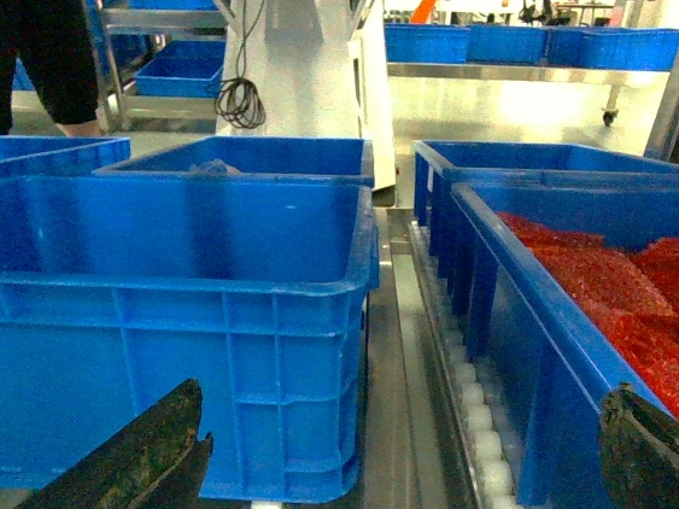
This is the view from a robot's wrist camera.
In the gripper's forward direction, the gap from the tips to the box located at (165,311) measures 155 millimetres.
The lateral correction needed for the box located at (165,311) is to the left.
